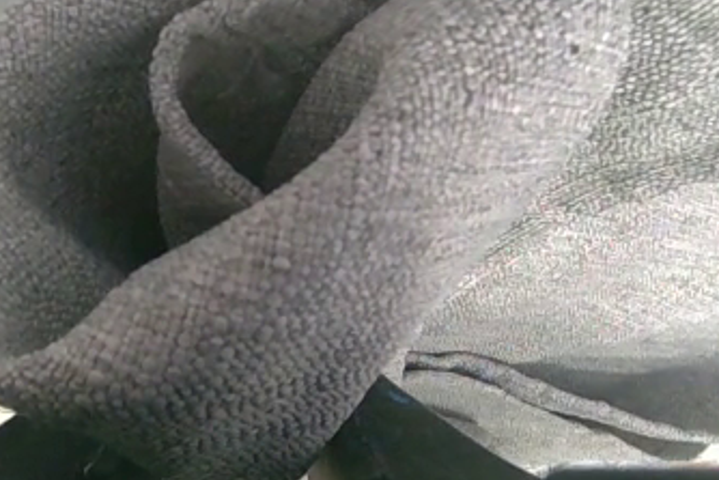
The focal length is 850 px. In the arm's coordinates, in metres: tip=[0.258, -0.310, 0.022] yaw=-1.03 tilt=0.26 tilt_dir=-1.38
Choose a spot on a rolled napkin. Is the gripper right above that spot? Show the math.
Rolled napkin: pixel (438, 128)
Where the gripper would land: (233, 297)
Error right in the image ≈ 0.014 m
Error up in the image ≈ 0.072 m
Image right, in the arm's axes = (cos(yaw), sin(yaw)) = (cos(-1.03), sin(-1.03)) = (0.515, -0.857)
Image up, in the arm's axes = (-sin(yaw), cos(yaw)) = (0.857, 0.515)
Move = error right × image right + error up × image up = 0.014 × (0.515, -0.857) + 0.072 × (0.857, 0.515) = (0.069, 0.025) m
Goal = tip + move = (0.258, -0.310) + (0.069, 0.025) = (0.327, -0.285) m
Length of the move = √(0.069² + 0.025²) = 0.073 m
Lined up (within 0.02 m)? 0.073 ≥ 0.02, so no
